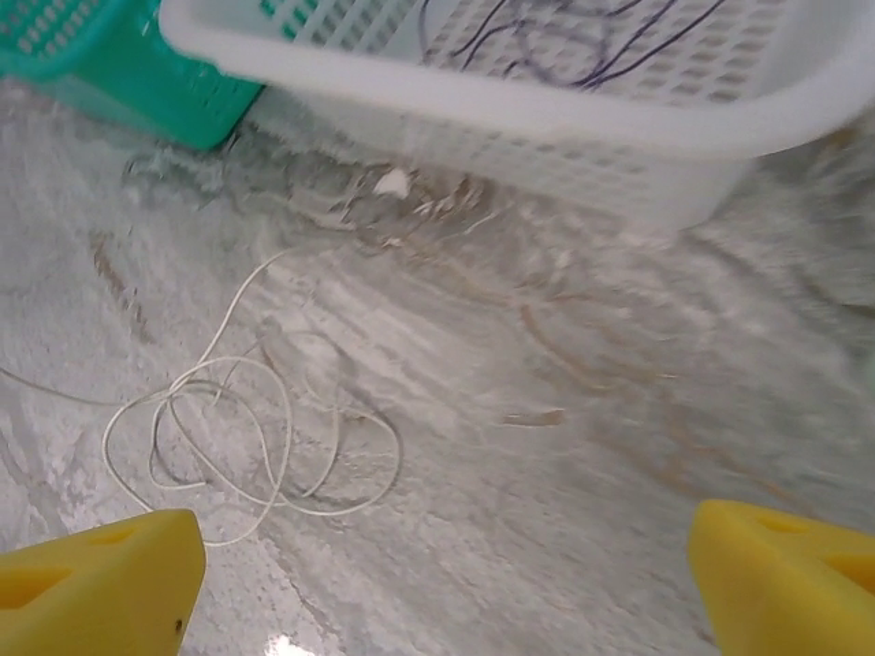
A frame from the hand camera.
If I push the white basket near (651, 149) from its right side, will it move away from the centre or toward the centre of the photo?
toward the centre
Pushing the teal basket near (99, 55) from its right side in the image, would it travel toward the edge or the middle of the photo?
the edge
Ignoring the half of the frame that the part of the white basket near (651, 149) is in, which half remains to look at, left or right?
left
